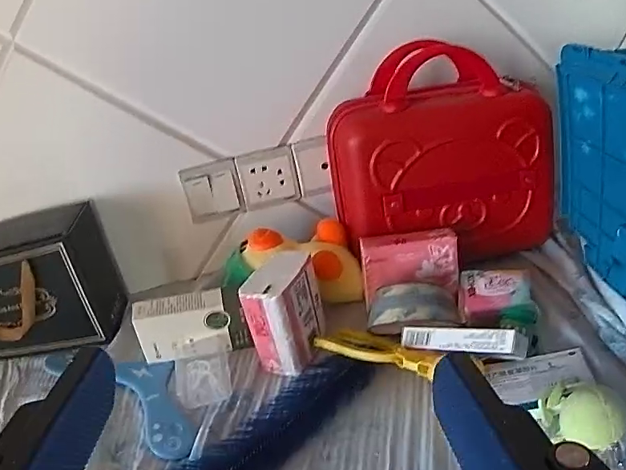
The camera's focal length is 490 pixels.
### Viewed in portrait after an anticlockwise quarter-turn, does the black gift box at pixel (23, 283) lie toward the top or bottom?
Bottom.

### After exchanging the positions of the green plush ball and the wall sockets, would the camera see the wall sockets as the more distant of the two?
No.

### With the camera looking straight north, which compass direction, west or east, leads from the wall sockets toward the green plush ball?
East.

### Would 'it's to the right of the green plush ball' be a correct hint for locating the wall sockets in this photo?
No.

